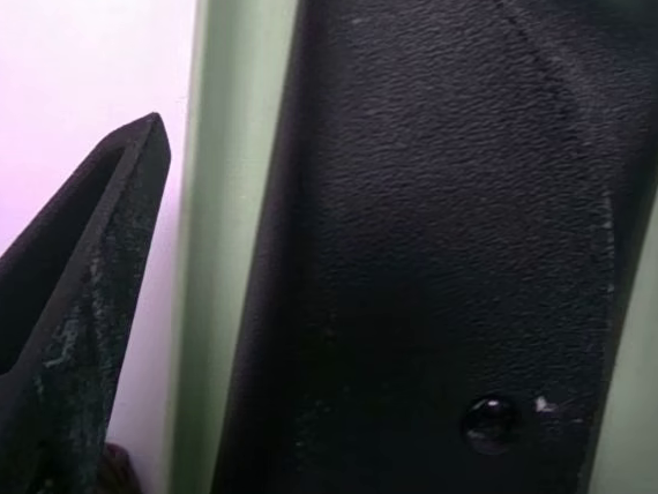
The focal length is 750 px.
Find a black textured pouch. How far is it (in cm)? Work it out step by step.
Position in the image: (492, 51)
Edge pixels: (262, 215), (629, 279)
Size in pixels = √((629 − 262)² + (279 − 215)²) = 373 px
Physical size ≈ 6.3 cm
Distance = focal length × physical size / size in pixels = 750 × 6.3 / 373 = 12.7 cm
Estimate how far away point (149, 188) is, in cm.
11.3
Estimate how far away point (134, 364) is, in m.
0.178
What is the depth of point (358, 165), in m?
0.121
